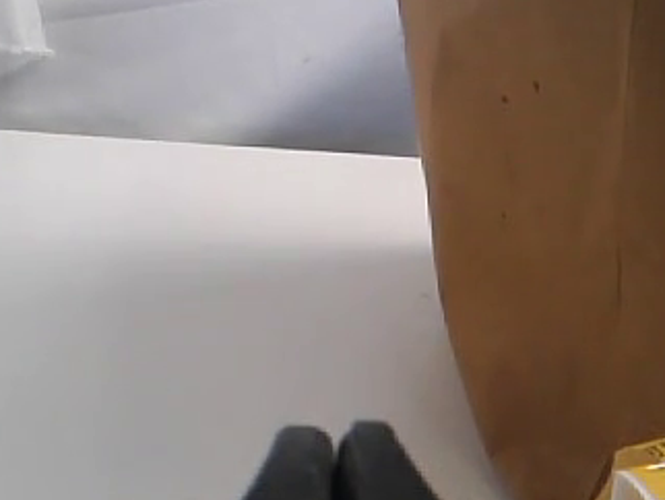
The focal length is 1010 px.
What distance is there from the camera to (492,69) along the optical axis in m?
0.370

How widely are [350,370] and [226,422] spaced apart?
0.069 metres

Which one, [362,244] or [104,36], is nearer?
[362,244]

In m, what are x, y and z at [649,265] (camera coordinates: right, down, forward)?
(0.106, 0.005, 0.340)

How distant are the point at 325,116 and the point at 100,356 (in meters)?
0.423

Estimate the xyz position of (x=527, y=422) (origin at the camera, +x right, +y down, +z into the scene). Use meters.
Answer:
(0.079, 0.070, 0.413)

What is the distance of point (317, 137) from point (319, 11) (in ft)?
0.339

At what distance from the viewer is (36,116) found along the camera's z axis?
87.3 centimetres

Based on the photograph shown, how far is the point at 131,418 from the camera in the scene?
446 millimetres

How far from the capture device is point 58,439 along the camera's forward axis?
43.2cm

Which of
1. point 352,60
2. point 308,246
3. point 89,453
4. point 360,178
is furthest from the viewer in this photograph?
point 352,60

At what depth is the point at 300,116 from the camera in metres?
0.862

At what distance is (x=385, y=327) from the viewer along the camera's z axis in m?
0.517

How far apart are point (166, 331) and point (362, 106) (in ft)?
1.316

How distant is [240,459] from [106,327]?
121 mm

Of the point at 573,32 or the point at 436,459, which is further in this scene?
the point at 436,459

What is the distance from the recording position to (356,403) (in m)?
0.462

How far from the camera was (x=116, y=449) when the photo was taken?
42.8 cm

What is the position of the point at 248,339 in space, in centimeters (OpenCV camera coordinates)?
(-4.2, 4.5, 50.3)

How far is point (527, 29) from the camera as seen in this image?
13.46 inches

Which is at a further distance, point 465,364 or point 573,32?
point 465,364

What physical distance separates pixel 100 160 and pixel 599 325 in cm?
41.6

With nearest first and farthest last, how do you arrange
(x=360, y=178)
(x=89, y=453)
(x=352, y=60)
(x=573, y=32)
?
(x=573, y=32) < (x=89, y=453) < (x=360, y=178) < (x=352, y=60)
